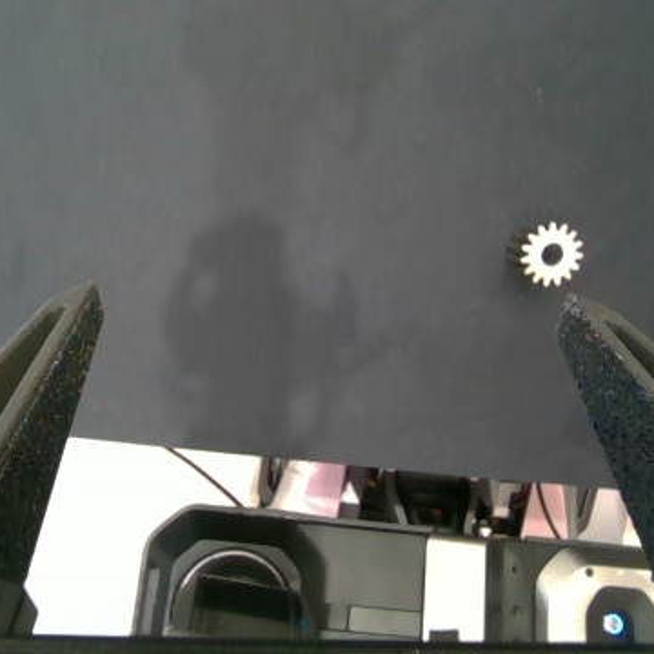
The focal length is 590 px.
**Question:** To get the smaller gear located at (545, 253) to the horizontal middle of the wrist-camera image, which way does it need to be moved sideways?
**Answer:** left

**Question:** Would the robot find the smaller gear narrow enough for its fingers, which open to 8 cm?
**Answer:** yes

